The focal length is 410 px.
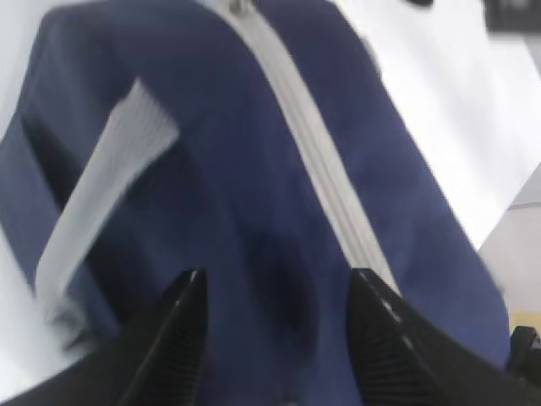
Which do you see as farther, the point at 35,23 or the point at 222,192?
the point at 35,23

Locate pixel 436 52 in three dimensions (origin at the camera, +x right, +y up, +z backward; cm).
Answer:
(21.4, 17.6, -54.0)

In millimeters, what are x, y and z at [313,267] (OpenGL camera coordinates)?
(13, -24, -130)

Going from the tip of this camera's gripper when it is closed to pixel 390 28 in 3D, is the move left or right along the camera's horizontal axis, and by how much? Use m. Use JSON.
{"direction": "right", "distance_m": 0.140}

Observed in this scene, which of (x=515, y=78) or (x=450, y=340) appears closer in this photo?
(x=450, y=340)

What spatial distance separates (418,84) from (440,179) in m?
0.12

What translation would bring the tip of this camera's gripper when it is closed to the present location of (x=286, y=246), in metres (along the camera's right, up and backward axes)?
(0.003, 0.014, -0.010)

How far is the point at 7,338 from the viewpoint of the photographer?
0.859ft

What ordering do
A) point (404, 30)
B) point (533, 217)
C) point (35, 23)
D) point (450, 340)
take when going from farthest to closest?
point (533, 217), point (404, 30), point (35, 23), point (450, 340)

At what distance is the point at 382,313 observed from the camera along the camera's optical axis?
0.09m

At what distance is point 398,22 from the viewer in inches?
20.05

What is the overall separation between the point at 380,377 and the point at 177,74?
103 millimetres

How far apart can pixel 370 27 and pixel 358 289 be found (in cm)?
44.0

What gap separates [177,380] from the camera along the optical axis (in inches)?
3.47

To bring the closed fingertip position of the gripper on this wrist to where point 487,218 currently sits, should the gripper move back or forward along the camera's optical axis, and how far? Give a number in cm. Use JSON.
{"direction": "forward", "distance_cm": 42.4}

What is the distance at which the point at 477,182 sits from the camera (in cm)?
54.4

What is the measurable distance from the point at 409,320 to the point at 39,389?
0.226ft

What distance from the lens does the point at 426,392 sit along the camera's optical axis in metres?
0.07

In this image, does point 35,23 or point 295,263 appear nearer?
point 295,263

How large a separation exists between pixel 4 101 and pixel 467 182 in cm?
50.0

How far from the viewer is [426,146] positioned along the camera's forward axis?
19.76 inches

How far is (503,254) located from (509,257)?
14mm

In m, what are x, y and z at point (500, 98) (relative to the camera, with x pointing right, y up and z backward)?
(0.331, 0.131, -0.604)

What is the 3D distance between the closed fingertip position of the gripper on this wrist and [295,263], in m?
0.01

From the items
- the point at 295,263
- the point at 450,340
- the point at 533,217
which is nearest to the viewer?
the point at 450,340

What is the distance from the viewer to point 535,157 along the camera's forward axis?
24.81 inches

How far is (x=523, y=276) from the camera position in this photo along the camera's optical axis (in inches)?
37.76
